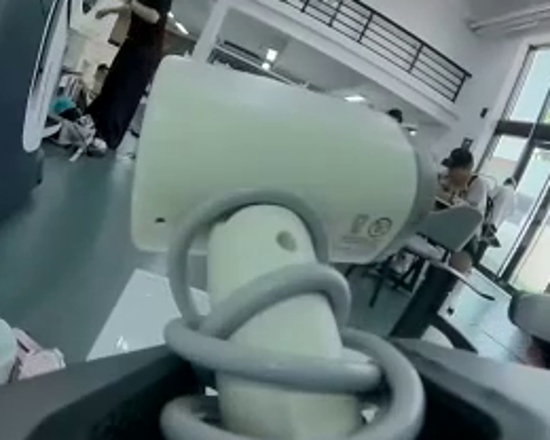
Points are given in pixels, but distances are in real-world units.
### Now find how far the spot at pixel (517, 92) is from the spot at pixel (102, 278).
7.12 m.

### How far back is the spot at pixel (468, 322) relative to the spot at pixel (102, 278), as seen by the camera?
1.22 m.

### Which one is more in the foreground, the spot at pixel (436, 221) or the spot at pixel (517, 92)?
The spot at pixel (436, 221).

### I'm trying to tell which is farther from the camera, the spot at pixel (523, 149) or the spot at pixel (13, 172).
The spot at pixel (523, 149).

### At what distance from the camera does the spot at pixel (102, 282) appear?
1.02 m.

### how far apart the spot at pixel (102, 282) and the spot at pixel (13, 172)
0.50 m.

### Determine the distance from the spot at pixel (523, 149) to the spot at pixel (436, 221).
4.63 m.

